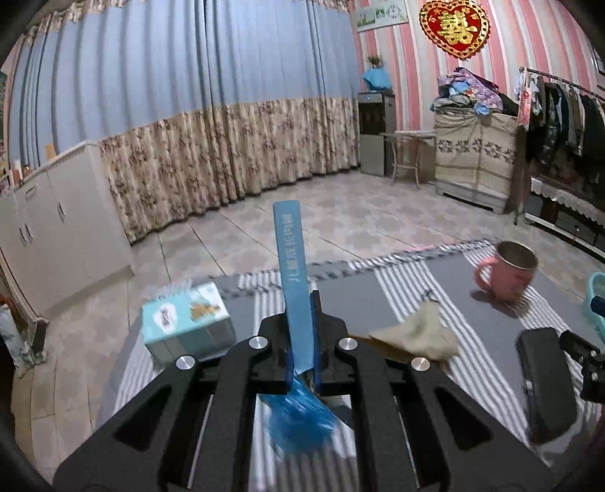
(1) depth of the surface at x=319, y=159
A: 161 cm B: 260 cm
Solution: B
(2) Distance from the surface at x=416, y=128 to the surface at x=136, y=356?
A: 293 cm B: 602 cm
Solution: A
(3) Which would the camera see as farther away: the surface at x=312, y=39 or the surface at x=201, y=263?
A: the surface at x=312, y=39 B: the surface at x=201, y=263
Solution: A
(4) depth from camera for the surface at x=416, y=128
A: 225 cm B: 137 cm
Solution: A
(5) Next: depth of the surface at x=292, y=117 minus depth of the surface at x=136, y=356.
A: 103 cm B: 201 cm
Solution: B
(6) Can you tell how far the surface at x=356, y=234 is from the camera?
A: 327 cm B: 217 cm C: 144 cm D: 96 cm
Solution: C
